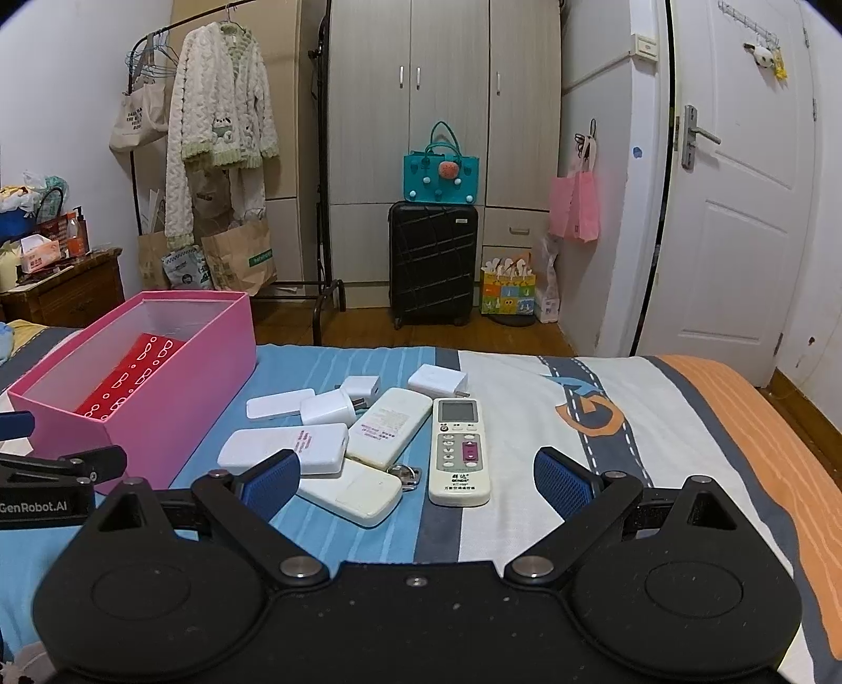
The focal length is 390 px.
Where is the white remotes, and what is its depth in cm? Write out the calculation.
Pixel: (458, 453)
Edge pixels: (431, 452), (482, 452)
Apparent span = 482 − 431 = 51 px
Physical span ≈ 4.6 cm
Distance from the camera = focal length × physical span / apparent span = 390 × 4.6 / 51 = 35.2 cm
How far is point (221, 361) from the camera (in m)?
0.421
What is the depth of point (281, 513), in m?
0.301
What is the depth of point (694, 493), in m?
0.073
